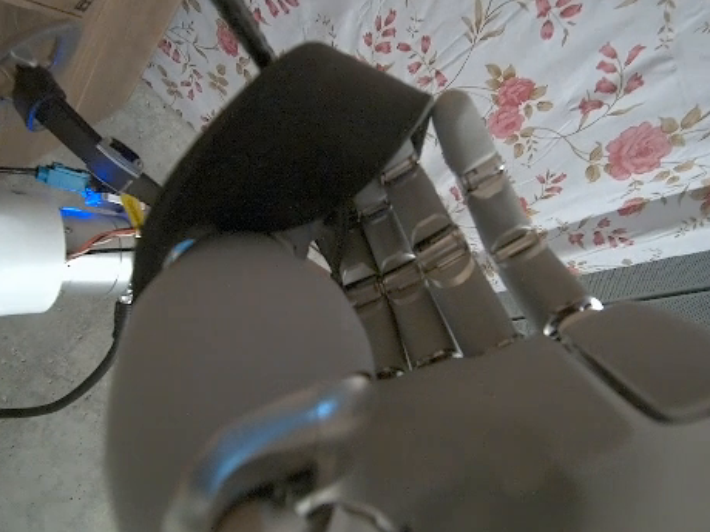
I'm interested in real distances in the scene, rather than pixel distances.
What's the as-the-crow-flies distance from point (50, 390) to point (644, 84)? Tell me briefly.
Roughly 1081 millimetres in a straight line.

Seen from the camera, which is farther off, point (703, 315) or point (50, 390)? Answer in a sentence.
The more distant is point (703, 315).

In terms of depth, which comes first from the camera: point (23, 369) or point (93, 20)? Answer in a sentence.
Point (93, 20) is closest.

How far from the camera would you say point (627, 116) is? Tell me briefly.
Roughly 488 millimetres from the viewpoint.

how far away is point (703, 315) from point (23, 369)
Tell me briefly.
Roughly 1693 millimetres.

